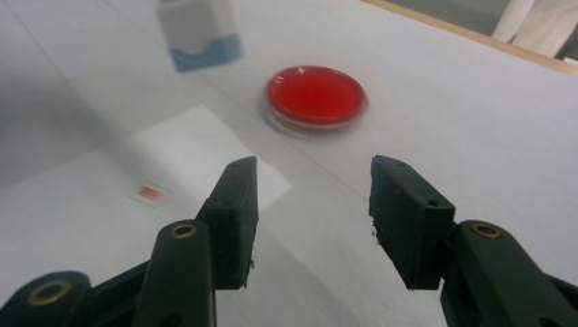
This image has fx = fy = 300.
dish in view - yes
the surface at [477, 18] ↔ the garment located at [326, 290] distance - garment not visible
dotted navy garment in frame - no
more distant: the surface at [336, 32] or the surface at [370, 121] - the surface at [336, 32]
